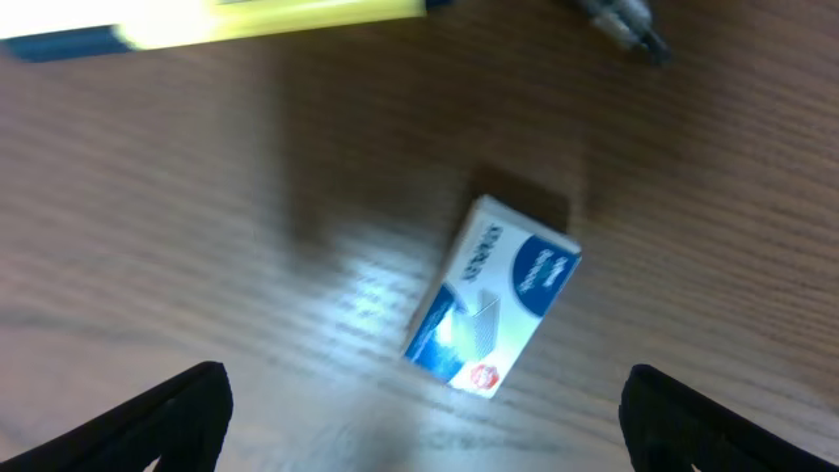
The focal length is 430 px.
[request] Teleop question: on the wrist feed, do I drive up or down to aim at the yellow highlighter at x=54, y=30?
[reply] up
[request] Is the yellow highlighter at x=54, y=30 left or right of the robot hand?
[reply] left
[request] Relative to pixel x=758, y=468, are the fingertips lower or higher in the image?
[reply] higher
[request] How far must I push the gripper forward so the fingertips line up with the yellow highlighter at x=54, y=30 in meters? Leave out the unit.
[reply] 0.044
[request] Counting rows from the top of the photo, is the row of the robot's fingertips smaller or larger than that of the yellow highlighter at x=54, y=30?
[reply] larger
